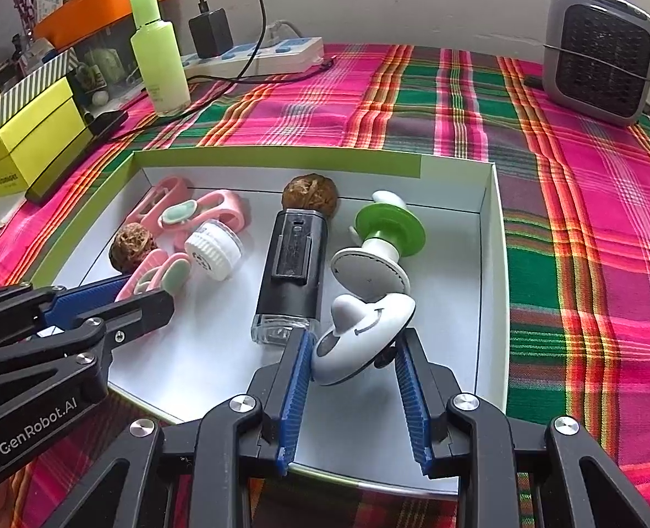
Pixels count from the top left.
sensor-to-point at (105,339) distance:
10.8 centimeters
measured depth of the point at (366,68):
33.6 centimeters
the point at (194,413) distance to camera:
12.9 centimeters
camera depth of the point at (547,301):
13.6 centimeters
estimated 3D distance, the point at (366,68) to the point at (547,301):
31.8 centimeters
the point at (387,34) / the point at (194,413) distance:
55.7 centimeters
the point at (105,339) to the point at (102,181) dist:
23.5 centimeters
